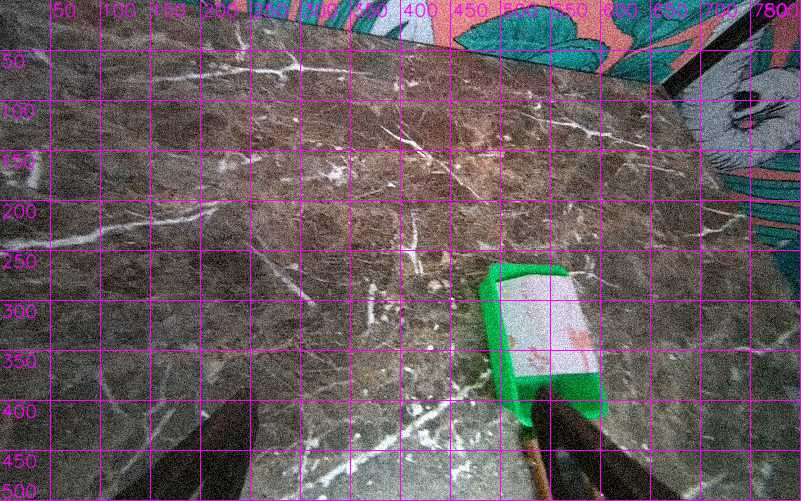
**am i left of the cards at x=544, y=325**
yes

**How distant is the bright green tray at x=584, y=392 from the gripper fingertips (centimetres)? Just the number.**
26.5

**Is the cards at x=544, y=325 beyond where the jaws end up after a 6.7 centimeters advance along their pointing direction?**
yes

